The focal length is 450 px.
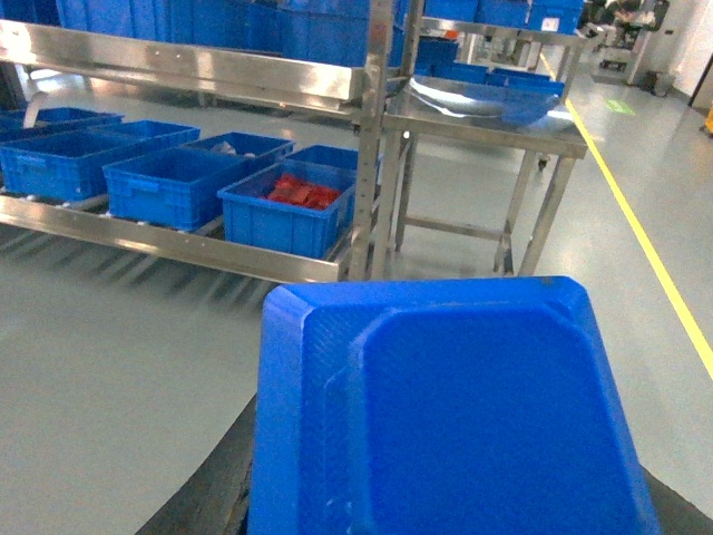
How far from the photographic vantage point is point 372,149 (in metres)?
1.243

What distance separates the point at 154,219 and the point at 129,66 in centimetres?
49.9

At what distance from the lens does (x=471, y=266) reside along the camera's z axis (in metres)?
2.096

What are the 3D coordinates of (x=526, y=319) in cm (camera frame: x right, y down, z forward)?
(2.2, 0.6, 6.2)

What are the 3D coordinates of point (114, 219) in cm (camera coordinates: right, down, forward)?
(-81.3, -19.1, 144.1)

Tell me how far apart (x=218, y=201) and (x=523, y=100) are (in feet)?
3.637

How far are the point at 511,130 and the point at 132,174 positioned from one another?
1.151 m

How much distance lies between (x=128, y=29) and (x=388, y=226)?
88.0 centimetres

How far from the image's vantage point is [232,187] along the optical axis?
1.403 metres

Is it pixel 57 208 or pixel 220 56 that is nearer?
pixel 220 56

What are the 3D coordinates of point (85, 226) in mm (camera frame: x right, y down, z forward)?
(-930, -170, 1479)

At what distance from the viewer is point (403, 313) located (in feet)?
0.199

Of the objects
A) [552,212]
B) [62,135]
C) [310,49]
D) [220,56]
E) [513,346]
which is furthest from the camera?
[62,135]

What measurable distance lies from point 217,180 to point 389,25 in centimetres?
79.7

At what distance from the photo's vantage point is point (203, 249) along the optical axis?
1.416m

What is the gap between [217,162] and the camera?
5.830 ft

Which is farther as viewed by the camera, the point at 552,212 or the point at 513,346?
the point at 552,212

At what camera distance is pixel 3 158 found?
4.997 ft

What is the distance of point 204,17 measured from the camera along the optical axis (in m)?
1.293

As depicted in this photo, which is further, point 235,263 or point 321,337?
point 235,263

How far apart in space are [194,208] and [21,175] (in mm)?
654

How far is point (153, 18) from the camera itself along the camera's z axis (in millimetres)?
1124

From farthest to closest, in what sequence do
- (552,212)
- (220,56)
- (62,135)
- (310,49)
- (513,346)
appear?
(62,135)
(310,49)
(552,212)
(220,56)
(513,346)
